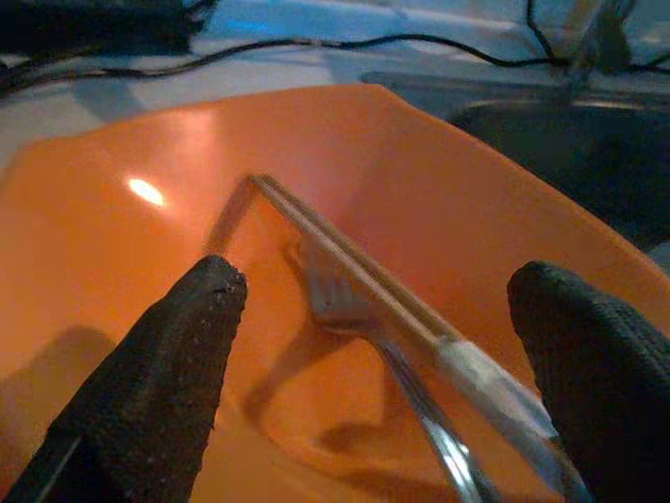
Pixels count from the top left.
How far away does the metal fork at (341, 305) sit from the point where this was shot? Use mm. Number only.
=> 169
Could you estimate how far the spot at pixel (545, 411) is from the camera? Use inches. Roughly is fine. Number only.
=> 4
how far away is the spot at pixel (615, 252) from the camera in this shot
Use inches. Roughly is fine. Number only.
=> 6
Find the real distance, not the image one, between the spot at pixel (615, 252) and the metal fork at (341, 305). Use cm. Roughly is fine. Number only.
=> 10
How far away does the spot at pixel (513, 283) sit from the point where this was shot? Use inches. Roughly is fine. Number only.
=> 4
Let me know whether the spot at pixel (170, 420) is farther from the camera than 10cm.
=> No
